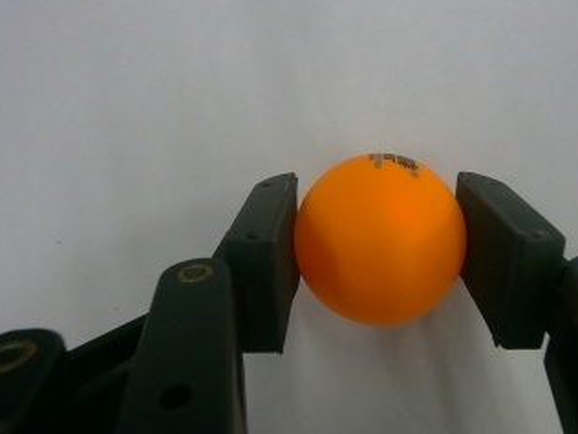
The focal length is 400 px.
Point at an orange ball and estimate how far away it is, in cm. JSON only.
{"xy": [379, 226], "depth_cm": 8.5}
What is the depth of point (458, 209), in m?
0.095
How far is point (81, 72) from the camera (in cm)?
13.2
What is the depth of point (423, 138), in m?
0.121
